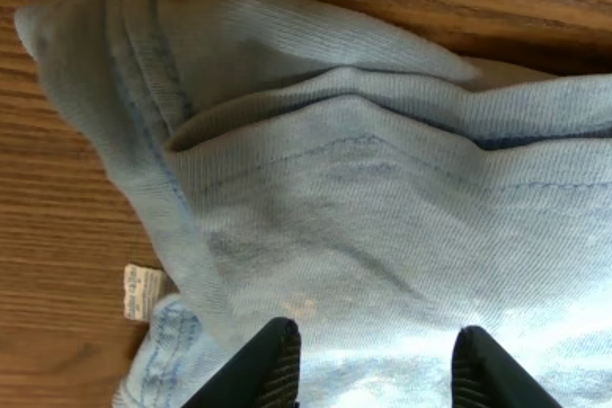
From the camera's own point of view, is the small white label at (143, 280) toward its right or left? left
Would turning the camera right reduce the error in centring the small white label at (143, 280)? no
